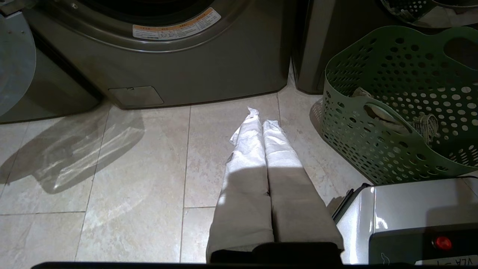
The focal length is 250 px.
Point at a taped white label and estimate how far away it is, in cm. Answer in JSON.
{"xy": [178, 31], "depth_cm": 62.5}
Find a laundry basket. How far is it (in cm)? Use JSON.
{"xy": [396, 64], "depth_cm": 67.4}
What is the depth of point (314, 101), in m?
0.89
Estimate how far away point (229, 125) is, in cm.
88.1
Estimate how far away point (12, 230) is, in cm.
80.1
